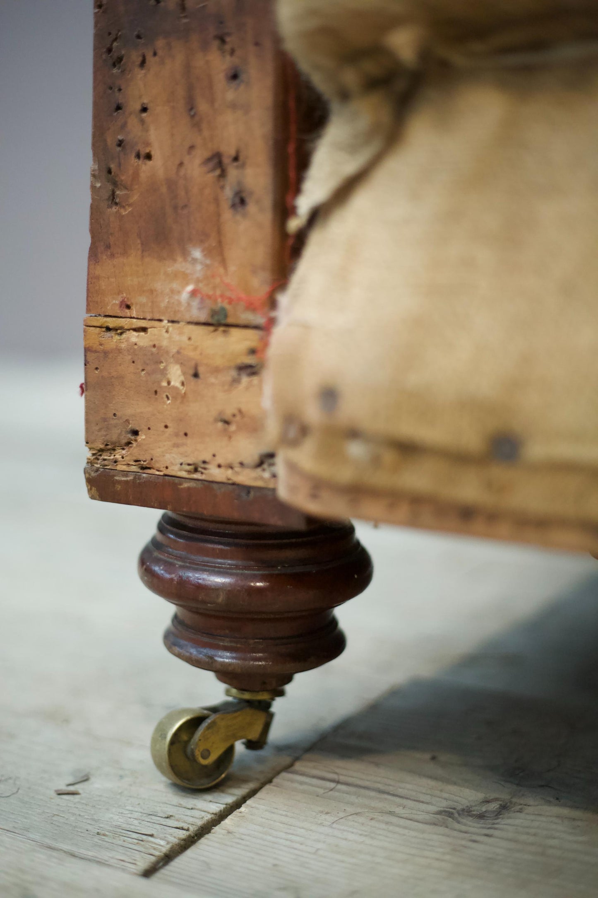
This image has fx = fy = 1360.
Question: Need to know how much deeper the brass caster at (209,738) is than the spot at (420,30).
Answer: 123 mm

Question: Is the caster wheel at (180,752) in front of the spot at (303,398), as seen from the camera?
Answer: nope

Question: Can you tell how far the turned wooden leg at (246,624) is from the camera?
Answer: 424 mm

Question: Of the spot at (403,289) and the spot at (274,277), which sits deeper in the scene?
Answer: the spot at (274,277)

